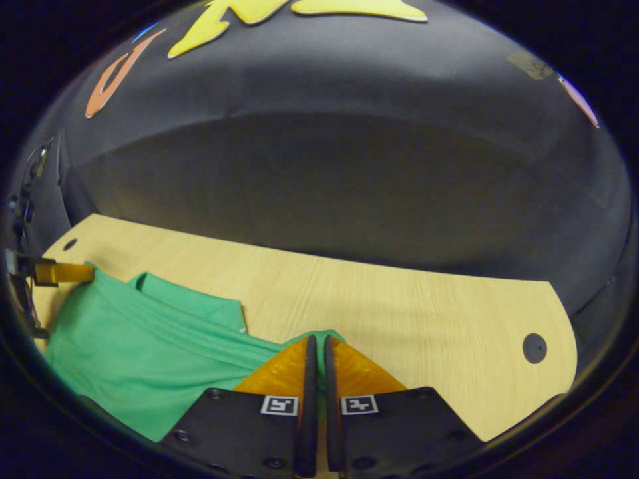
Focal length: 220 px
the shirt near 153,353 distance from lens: 11.6 cm.
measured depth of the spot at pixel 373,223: 22.2 cm.
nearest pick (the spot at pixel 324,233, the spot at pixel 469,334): The spot at pixel 469,334.
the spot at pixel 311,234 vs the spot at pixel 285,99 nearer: The spot at pixel 285,99.
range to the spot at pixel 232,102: 15.8 cm.
